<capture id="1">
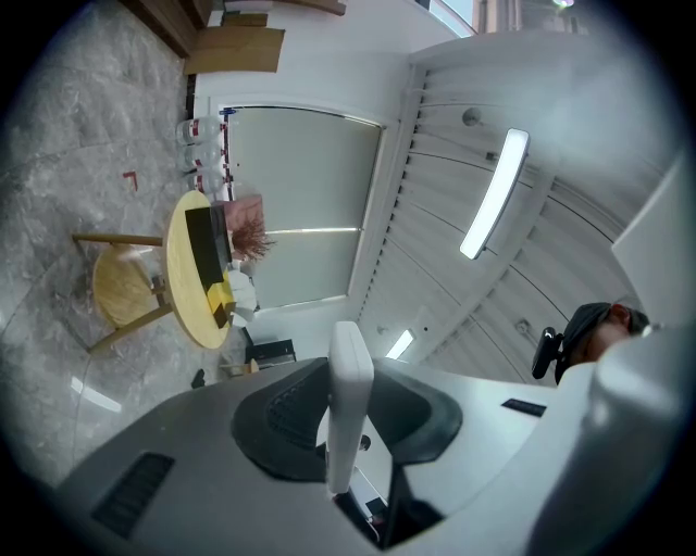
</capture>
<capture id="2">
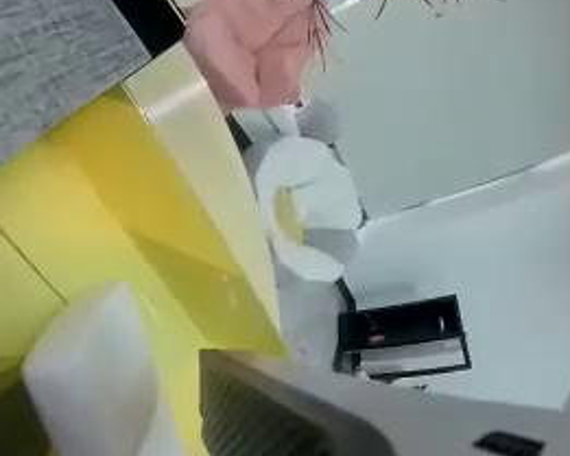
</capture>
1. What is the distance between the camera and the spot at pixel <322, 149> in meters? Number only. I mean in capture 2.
2.09
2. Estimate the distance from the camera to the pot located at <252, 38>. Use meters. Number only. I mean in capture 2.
1.45
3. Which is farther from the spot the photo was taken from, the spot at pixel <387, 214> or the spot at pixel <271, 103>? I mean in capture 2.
spot at pixel <387, 214>
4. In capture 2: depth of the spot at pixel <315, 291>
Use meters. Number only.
2.91
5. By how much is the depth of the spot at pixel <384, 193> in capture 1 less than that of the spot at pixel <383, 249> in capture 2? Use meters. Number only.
0.60
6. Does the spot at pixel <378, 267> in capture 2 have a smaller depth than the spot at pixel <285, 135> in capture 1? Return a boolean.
False
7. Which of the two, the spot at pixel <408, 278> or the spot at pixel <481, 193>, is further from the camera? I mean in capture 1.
spot at pixel <408, 278>
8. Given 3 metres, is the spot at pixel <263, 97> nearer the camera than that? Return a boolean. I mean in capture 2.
True
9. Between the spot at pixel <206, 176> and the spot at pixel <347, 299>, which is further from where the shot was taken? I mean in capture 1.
spot at pixel <347, 299>
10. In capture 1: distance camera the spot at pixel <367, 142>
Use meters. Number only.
2.07
